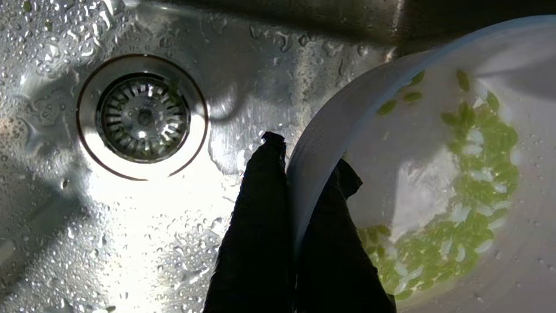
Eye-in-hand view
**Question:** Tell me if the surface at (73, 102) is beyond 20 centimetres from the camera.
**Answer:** yes

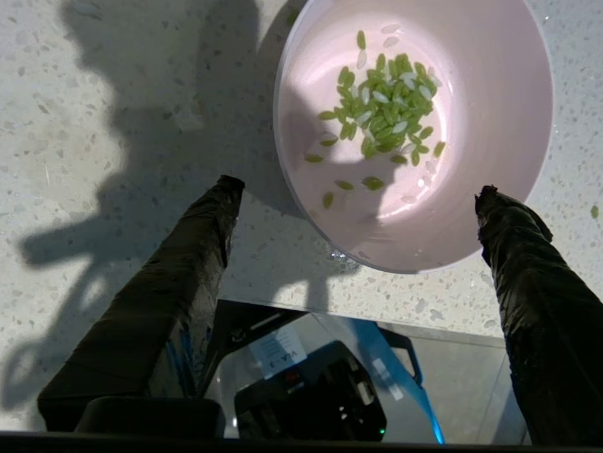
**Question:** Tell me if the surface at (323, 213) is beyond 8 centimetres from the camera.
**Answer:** yes

